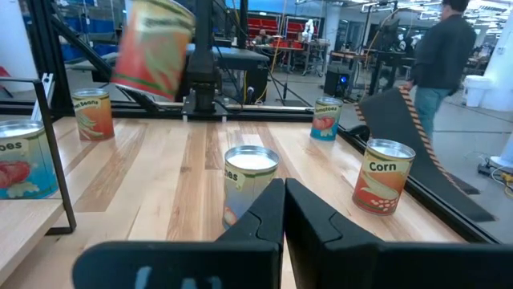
Measured along its longest side, the orange-labelled can at x=91, y=101 is about 106 millimetres.
The estimated depth of the mid-table can at x=329, y=104 from the camera is 632 millimetres.
